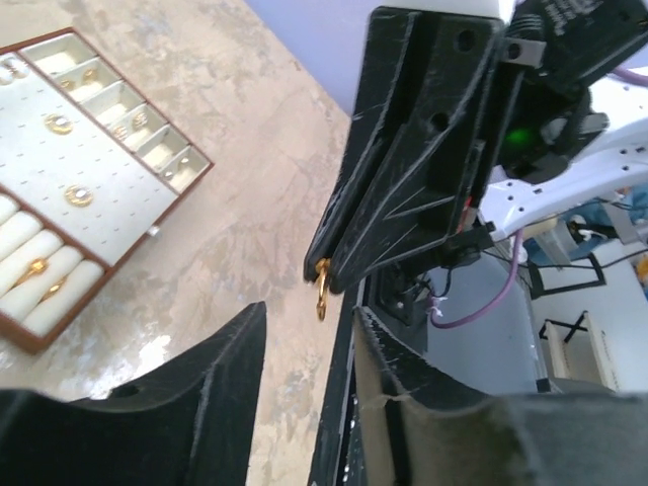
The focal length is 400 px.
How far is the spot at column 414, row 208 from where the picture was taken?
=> Approximately 6.8 inches.
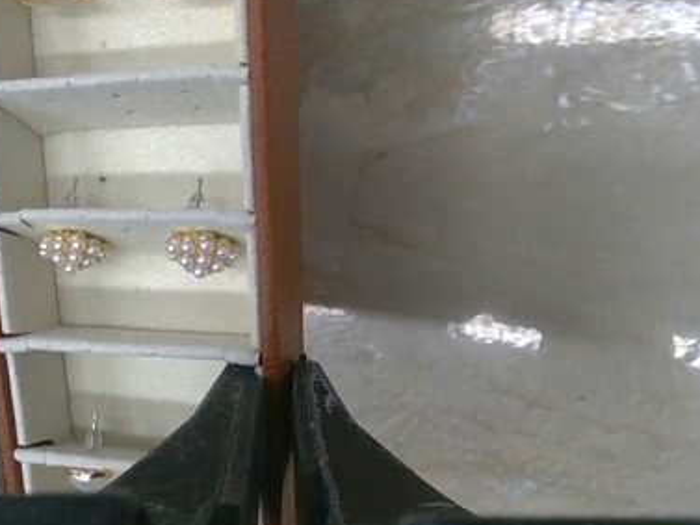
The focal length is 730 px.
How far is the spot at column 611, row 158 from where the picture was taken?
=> Approximately 8.7 inches.
